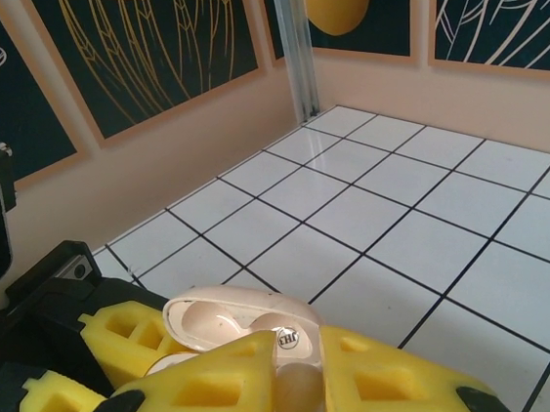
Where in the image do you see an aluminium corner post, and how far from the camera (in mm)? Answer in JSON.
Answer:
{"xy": [292, 39], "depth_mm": 733}

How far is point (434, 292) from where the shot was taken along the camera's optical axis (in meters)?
0.378

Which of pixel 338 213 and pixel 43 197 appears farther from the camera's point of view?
pixel 43 197

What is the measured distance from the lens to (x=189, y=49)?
0.628 meters

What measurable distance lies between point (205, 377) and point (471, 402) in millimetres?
44

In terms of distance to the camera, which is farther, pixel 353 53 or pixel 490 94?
pixel 353 53

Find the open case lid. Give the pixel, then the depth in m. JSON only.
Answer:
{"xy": [214, 317], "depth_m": 0.121}

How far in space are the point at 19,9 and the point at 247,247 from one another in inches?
15.80

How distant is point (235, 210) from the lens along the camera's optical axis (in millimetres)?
561

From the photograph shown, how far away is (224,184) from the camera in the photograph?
628 mm

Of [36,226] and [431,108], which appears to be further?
[431,108]

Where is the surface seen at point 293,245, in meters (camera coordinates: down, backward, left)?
(0.049, -0.477, -0.023)

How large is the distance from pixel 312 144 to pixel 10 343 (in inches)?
22.78

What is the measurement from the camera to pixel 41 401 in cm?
11.0

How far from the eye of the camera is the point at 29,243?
56.5 cm

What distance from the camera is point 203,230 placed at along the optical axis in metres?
0.539

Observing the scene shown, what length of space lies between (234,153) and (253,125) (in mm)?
67

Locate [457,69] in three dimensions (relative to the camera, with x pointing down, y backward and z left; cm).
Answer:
(-20.0, -55.3, -26.7)

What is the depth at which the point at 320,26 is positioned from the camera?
27.64 inches
